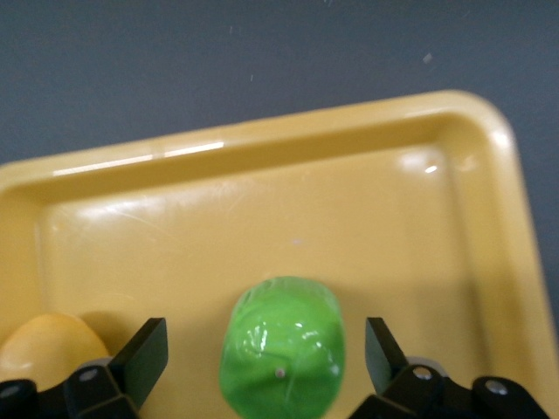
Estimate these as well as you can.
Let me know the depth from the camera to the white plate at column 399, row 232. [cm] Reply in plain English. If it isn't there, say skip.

skip

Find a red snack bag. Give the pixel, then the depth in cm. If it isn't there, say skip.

skip

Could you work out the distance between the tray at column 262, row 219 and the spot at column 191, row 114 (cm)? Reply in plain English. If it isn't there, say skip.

~8.9 centimeters

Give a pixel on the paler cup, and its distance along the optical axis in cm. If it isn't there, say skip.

skip

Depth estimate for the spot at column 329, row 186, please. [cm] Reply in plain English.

Roughly 22.8 centimeters from the viewpoint.

